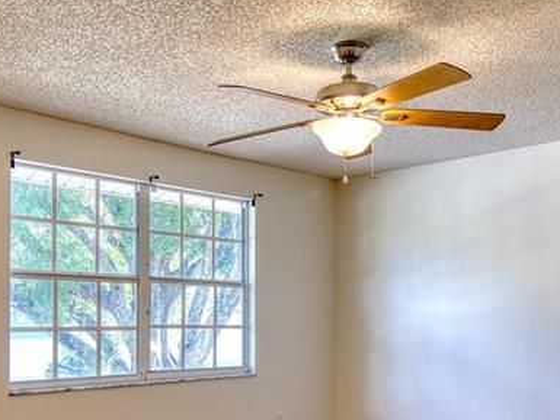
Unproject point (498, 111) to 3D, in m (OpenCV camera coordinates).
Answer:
(1.23, -0.53, 4.01)

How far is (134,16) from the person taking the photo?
273 centimetres

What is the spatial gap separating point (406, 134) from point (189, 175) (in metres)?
1.51

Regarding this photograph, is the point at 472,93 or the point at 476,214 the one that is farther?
the point at 476,214

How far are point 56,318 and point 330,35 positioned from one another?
2.30 m

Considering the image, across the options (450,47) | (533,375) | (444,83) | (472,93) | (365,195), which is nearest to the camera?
(444,83)

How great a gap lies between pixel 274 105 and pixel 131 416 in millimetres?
2145

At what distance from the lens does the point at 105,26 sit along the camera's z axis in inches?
111

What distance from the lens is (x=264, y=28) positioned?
2.85 meters

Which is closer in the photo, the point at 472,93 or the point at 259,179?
the point at 472,93

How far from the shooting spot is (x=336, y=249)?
585cm

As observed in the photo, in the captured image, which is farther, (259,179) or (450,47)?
(259,179)

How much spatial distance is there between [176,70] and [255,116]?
874 mm

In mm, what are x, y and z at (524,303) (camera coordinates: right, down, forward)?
(1701, 676, 4712)

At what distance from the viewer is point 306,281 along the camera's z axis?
5554 millimetres

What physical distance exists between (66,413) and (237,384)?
1.45 metres

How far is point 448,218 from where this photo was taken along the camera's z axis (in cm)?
518

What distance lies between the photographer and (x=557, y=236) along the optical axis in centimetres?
464

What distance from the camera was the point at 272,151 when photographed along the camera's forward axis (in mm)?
4866

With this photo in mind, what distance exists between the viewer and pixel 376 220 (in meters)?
5.62

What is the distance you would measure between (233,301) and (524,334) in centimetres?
211

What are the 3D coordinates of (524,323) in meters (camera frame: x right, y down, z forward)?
(1.70, 0.82, 4.69)

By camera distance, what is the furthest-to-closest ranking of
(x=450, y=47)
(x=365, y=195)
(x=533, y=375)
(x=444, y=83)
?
(x=365, y=195) → (x=533, y=375) → (x=450, y=47) → (x=444, y=83)
